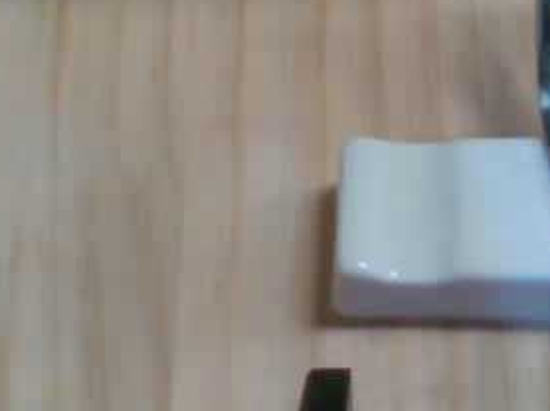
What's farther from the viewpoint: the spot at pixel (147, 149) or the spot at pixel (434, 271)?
The spot at pixel (147, 149)

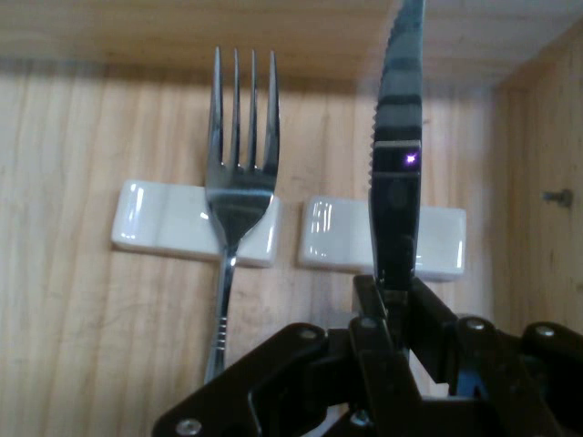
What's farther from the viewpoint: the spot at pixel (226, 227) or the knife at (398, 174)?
The spot at pixel (226, 227)

